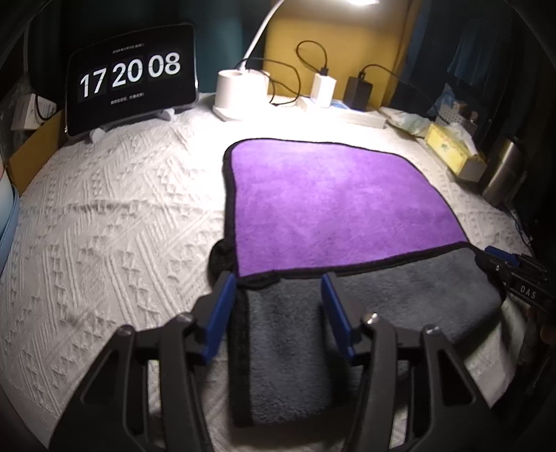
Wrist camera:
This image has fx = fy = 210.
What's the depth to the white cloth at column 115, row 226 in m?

0.150 metres

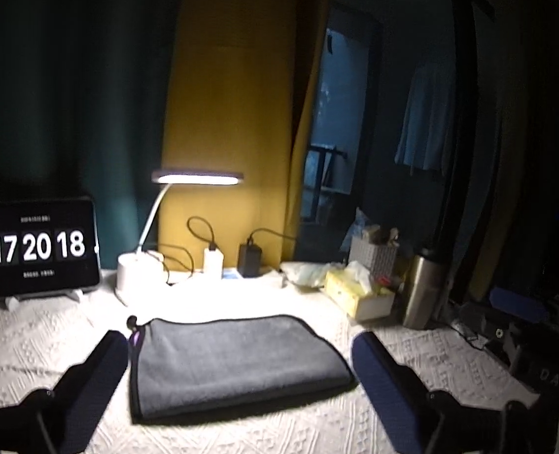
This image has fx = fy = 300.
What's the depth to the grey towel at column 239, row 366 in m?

0.384 metres

